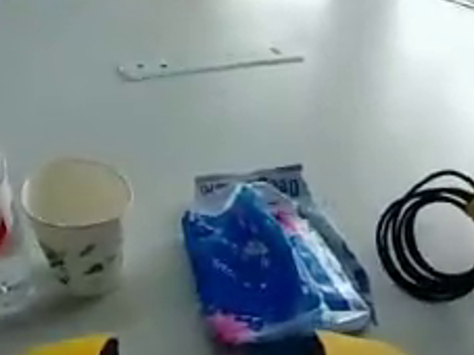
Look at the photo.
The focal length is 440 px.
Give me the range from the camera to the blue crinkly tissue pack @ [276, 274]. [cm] 29.2 centimetres
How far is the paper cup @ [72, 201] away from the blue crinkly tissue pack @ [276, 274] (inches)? 5.8 inches
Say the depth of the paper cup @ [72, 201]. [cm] 28.7 centimetres
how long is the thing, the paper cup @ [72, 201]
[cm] 8.8 centimetres
